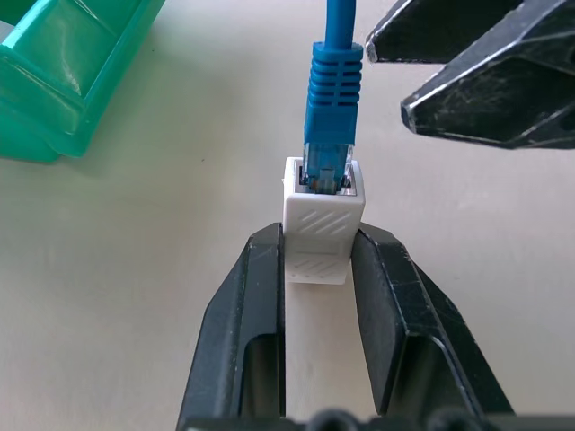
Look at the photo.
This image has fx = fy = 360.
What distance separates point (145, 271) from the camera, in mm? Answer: 112mm
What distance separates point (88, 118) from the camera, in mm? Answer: 110mm
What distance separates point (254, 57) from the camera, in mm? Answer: 169mm
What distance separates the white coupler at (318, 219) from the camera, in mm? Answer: 89mm
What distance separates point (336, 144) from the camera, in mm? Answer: 79mm
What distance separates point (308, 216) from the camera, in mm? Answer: 88mm
